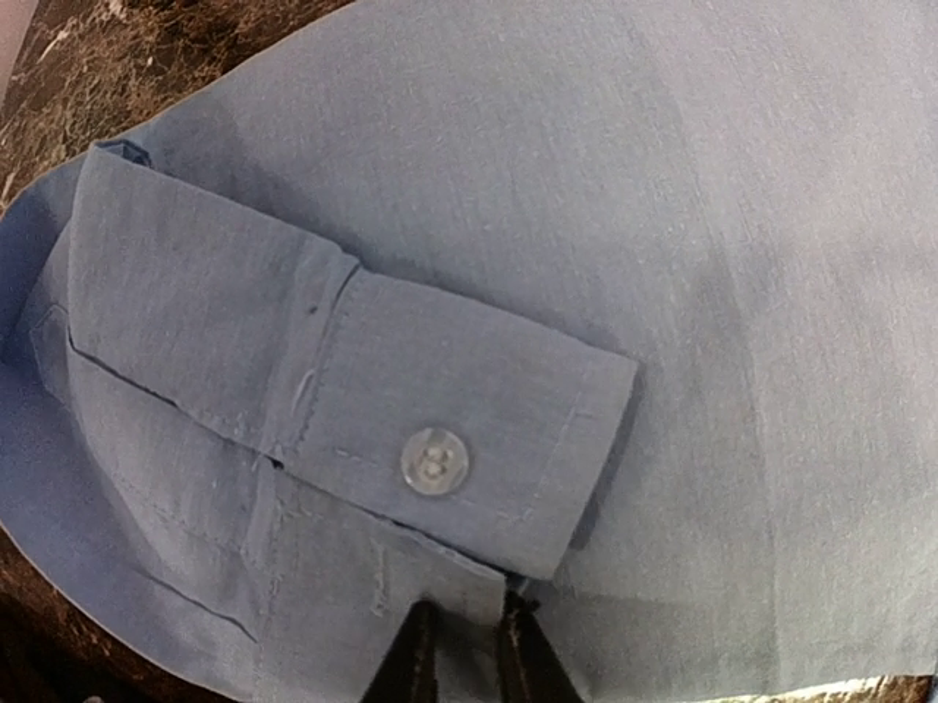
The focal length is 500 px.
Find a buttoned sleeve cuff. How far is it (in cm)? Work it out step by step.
Pixel: (317, 359)
Endpoints: (283, 465), (363, 268)
Span in pixels = √((363 - 283)² + (465 - 268)²) = 213 px
Physical span ≈ 4.1 cm
Depth = focal length · physical span / span in pixels = 500 · 4.1 / 213 = 9.6 cm
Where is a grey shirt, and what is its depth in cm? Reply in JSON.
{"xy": [455, 216], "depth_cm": 9.7}
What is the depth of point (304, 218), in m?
0.11
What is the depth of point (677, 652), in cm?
8.5
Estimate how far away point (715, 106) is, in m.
0.08
